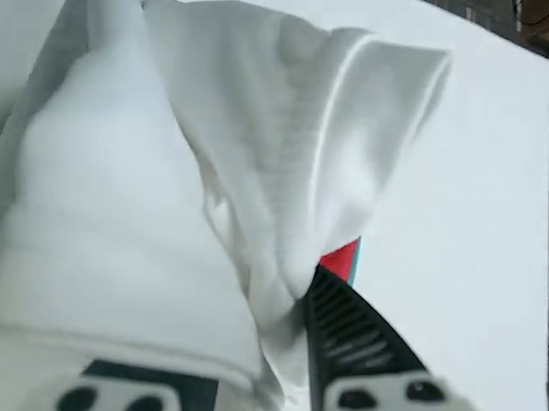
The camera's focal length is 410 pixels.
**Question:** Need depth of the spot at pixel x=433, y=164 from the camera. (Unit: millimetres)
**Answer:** around 337 millimetres

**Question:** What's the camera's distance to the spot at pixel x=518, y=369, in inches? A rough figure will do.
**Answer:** around 14 inches

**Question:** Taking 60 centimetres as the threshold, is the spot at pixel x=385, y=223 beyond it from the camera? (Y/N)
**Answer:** N

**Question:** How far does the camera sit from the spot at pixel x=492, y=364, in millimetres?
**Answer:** around 334 millimetres

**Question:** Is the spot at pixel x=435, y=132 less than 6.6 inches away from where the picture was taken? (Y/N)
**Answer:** N

